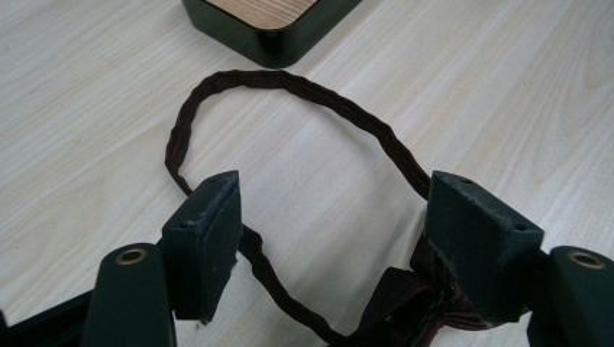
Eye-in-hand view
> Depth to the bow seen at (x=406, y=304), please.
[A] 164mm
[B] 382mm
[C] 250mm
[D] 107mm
[D] 107mm
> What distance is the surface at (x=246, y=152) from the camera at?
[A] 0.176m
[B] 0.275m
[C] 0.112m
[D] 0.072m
[A] 0.176m
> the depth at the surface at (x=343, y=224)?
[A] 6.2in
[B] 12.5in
[A] 6.2in
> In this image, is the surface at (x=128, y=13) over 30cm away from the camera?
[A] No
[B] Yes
[A] No
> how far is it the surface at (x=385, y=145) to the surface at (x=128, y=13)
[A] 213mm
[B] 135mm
[A] 213mm
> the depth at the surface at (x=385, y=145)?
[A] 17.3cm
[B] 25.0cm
[A] 17.3cm
